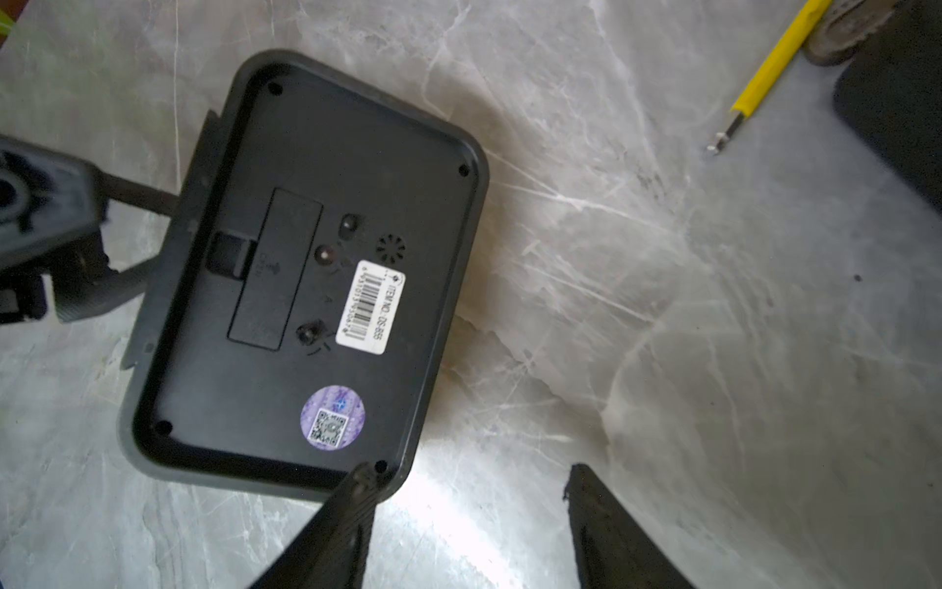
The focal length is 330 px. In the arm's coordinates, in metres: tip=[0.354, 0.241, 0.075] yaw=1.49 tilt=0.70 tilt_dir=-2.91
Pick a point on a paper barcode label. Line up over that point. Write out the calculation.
Paper barcode label: at (374, 295)
Where the gripper would land: (506, 436)
Gap right in the picture ~ -0.047 m
Gap up in the picture ~ 0.056 m
Picture right, in the arm's axes = (cos(yaw), sin(yaw)) = (cos(1.49), sin(1.49)) = (0.081, 0.997)
Picture up, in the arm's axes = (-sin(yaw), cos(yaw)) = (-0.997, 0.081)
Move = gap right * picture right + gap up * picture up = -0.047 * (0.081, 0.997) + 0.056 * (-0.997, 0.081) = (-0.060, -0.042) m
New position = tip + move = (0.354, 0.241) + (-0.060, -0.042) = (0.294, 0.199) m
Distance to move = sqrt((-0.060)**2 + (-0.042)**2) = 0.073 m
Lined up already (within 0.02 m)? 0.073 >= 0.02, so no
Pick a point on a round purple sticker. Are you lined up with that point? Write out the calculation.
Round purple sticker: at (331, 414)
Where the gripper would land: (506, 436)
Gap right in the picture ~ -0.061 m
Gap up in the picture ~ 0.013 m
Picture right, in the arm's axes = (cos(yaw), sin(yaw)) = (cos(1.49), sin(1.49)) = (0.081, 0.997)
Picture up, in the arm's axes = (-sin(yaw), cos(yaw)) = (-0.997, 0.081)
Move = gap right * picture right + gap up * picture up = -0.061 * (0.081, 0.997) + 0.013 * (-0.997, 0.081) = (-0.018, -0.060) m
New position = tip + move = (0.354, 0.241) + (-0.018, -0.060) = (0.336, 0.181) m
Distance to move = sqrt((-0.018)**2 + (-0.060)**2) = 0.063 m
Lined up (within 0.02 m)? 0.063 >= 0.02, so no
